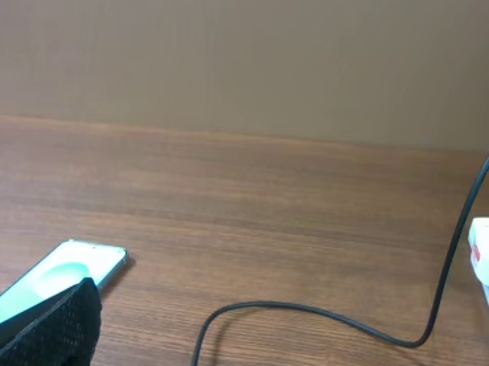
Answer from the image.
Along the approach axis only, how far from the fingertips to the phone @ (78, 260)? A rough figure will do. Spell it out.
=> two hundred twenty-five millimetres
How far does the phone @ (78, 260) sit to either side of the jaws? A rough figure will do. Spell it out.
=> two hundred one millimetres to the left
